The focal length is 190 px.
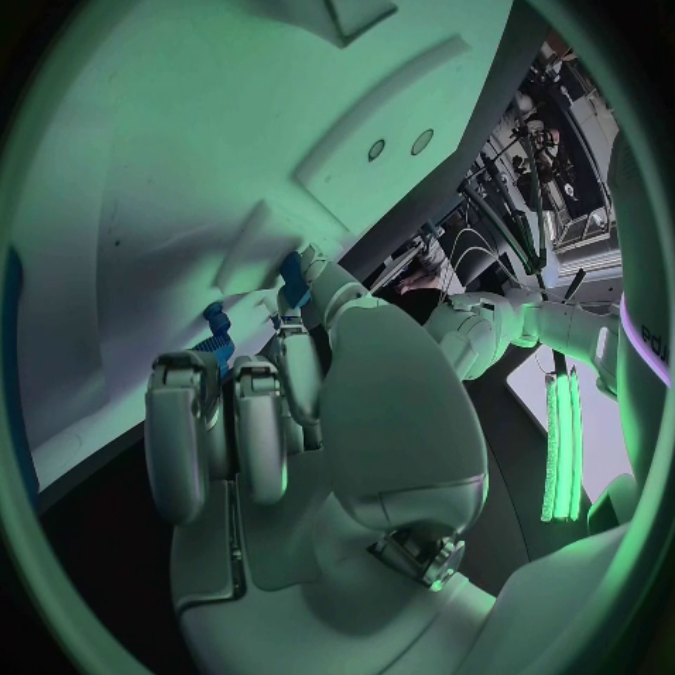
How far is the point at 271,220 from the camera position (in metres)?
0.082

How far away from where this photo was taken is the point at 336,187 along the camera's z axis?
94mm

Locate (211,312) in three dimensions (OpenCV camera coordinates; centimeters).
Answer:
(-8.1, -1.3, 10.5)

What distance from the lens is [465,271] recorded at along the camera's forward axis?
1.134m

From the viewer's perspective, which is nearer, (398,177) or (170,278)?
(170,278)

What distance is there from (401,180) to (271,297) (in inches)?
5.75

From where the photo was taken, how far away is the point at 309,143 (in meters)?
0.065

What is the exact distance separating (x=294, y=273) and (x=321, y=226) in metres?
0.036

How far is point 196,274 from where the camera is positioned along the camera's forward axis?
7.7 cm

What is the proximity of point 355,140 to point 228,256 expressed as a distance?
3.09 inches

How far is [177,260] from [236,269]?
0.108ft

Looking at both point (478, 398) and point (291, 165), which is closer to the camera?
point (291, 165)

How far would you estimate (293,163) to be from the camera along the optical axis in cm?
6.8

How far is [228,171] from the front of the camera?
50 mm

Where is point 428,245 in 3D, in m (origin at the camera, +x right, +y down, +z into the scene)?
(0.688, -0.557, 1.277)

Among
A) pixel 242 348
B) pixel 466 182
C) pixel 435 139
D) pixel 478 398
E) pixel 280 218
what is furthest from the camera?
pixel 478 398

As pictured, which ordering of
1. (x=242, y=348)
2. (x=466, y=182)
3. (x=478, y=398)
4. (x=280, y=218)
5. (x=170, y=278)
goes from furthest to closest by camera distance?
(x=478, y=398) → (x=466, y=182) → (x=242, y=348) → (x=280, y=218) → (x=170, y=278)

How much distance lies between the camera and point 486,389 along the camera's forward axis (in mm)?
1854

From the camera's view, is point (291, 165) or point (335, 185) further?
point (335, 185)

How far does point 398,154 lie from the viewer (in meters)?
0.102

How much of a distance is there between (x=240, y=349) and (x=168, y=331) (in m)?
0.139

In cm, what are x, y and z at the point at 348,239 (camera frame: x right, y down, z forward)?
(1.1, -8.2, 18.8)
